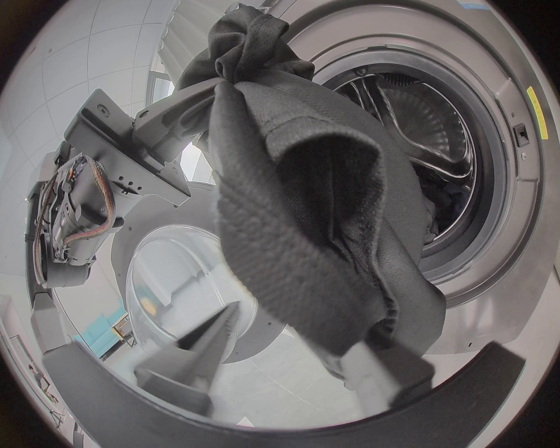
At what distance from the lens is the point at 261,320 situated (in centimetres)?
29.1

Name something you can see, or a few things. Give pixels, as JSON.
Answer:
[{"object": "drum", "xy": [419, 134]}]

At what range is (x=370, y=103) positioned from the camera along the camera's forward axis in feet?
0.973

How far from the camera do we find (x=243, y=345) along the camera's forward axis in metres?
0.292

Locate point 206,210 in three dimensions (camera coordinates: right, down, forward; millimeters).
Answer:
(-136, -24, 259)

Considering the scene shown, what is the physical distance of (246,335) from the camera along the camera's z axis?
29.0 centimetres

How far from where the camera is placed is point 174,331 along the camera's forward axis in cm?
26.8

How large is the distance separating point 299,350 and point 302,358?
1.54 inches

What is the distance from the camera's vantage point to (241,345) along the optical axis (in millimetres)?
291

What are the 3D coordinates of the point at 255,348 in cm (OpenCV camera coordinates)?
(-6.2, 30.6, 29.8)

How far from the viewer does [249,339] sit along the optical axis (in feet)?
0.960

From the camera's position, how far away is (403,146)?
0.963 feet
